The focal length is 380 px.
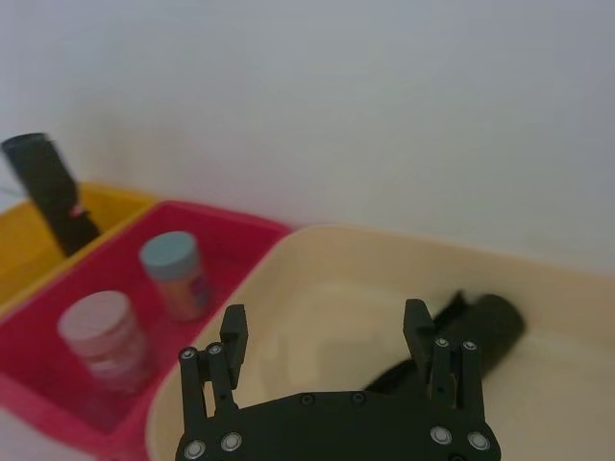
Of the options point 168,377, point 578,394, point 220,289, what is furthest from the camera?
point 220,289

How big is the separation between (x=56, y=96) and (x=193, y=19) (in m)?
0.250

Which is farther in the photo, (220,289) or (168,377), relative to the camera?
(220,289)

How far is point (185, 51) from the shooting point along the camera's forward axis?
34.9cm

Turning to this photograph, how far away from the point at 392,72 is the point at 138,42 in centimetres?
25.1

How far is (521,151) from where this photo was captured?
0.275m

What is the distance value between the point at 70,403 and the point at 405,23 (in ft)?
1.310

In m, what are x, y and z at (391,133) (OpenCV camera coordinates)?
(0.068, -0.078, 0.310)

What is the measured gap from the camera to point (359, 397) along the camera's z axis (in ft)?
0.364

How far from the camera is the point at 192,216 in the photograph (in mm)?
431

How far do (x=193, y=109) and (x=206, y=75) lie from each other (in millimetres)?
41

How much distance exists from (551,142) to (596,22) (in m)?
0.074

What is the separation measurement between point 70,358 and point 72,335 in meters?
0.103

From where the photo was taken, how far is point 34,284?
0.344m

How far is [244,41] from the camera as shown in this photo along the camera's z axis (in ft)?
1.050

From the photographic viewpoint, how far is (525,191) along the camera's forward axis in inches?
11.40

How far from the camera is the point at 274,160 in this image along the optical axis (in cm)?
37.5

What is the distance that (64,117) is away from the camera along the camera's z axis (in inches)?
18.78

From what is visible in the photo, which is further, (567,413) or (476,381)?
(567,413)

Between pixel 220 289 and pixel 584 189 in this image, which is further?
pixel 220 289

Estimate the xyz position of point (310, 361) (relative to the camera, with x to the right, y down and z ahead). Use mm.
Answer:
(3, 118, 338)

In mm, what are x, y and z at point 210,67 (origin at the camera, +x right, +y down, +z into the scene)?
(-89, -149, 348)

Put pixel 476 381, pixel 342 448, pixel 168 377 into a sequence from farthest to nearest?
pixel 168 377, pixel 476 381, pixel 342 448
